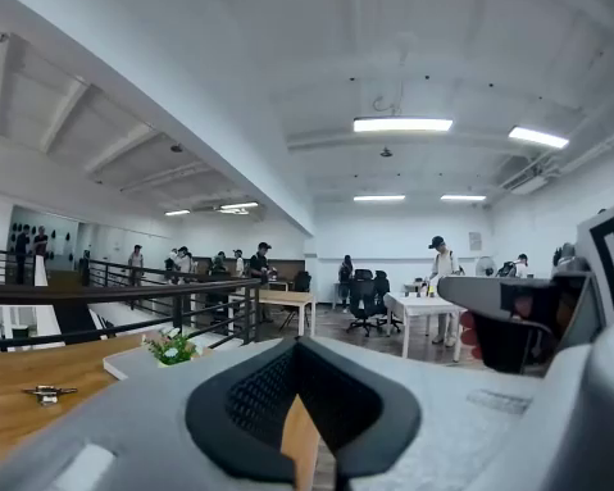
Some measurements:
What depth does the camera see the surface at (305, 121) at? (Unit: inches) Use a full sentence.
In this image, the depth of the surface at (305, 121) is roughly 117.7in.
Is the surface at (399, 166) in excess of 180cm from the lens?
yes
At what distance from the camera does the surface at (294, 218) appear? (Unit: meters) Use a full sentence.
From the lens, the surface at (294, 218) is about 3.888m away.
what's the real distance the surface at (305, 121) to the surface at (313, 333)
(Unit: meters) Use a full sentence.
Taking depth into account, the surface at (305, 121) and the surface at (313, 333) are 3.705m apart.
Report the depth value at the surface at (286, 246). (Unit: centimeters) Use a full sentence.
The surface at (286, 246) lies at roughly 626.5cm from the camera.
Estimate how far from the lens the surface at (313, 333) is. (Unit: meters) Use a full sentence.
The surface at (313, 333) appears at a camera distance of 3.244m.
